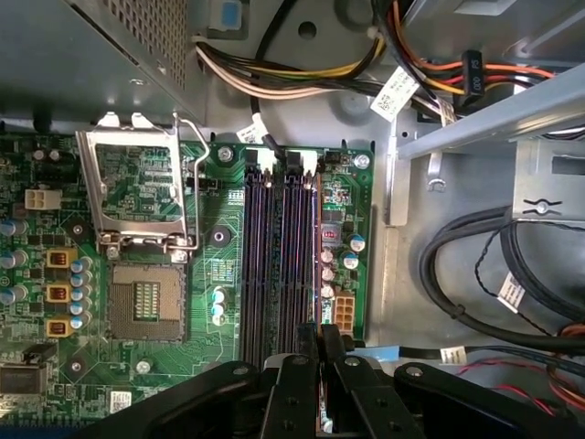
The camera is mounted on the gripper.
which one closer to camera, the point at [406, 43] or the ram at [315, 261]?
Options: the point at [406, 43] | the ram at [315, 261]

the point at [406, 43]

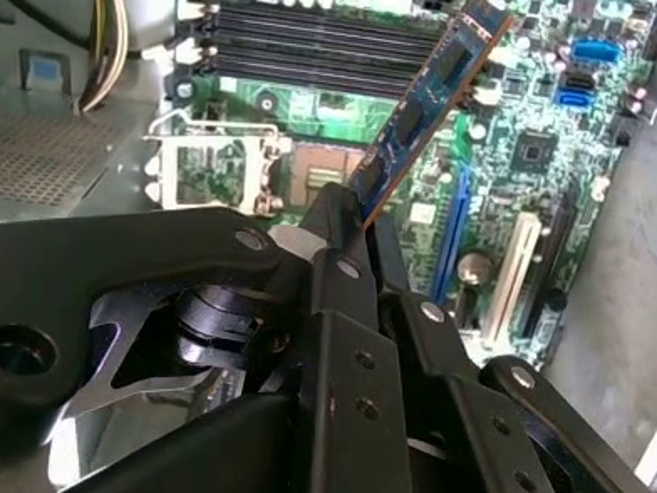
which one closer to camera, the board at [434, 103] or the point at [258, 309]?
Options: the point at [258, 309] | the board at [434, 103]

the point at [258, 309]

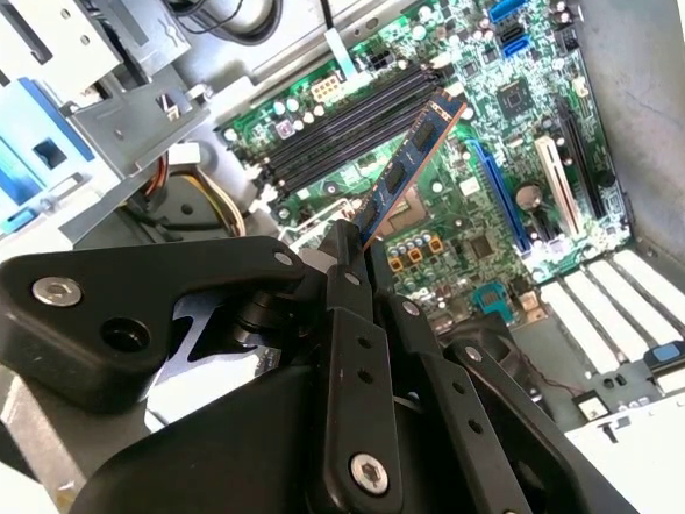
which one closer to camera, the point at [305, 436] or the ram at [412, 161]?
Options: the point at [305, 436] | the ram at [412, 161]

the point at [305, 436]

